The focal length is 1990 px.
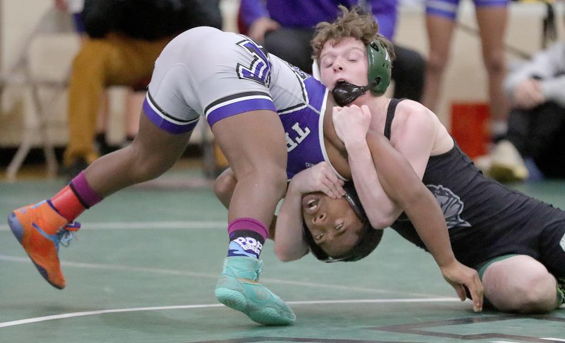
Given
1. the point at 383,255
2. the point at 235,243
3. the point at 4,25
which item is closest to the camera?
the point at 235,243

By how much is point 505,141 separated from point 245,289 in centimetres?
952

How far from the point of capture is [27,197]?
37.8 ft

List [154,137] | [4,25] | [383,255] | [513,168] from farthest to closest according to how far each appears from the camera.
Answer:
[4,25], [513,168], [383,255], [154,137]

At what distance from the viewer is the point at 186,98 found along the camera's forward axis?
18.8 ft

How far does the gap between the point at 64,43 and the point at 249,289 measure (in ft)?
41.0

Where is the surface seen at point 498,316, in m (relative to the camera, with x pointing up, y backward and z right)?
(-0.42, -5.73, 0.62)

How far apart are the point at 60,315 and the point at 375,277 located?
1.70 m

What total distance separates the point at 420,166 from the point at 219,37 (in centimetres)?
68

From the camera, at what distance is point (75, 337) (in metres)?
4.94

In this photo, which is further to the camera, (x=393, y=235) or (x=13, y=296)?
(x=393, y=235)

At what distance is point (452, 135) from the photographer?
18.0 metres

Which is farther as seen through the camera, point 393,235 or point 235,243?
point 393,235

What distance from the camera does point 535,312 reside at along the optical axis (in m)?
5.81

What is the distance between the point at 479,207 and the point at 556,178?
9.05 meters

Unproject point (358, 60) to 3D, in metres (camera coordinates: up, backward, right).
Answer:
(0.33, -5.93, 0.23)

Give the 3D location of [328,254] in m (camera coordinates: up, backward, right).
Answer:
(-0.24, -5.83, 0.13)

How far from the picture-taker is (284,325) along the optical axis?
5.26 m

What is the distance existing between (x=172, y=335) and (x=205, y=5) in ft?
25.0

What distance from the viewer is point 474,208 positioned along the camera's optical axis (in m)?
6.11

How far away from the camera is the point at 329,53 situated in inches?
236

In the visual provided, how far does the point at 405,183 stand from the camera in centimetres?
542
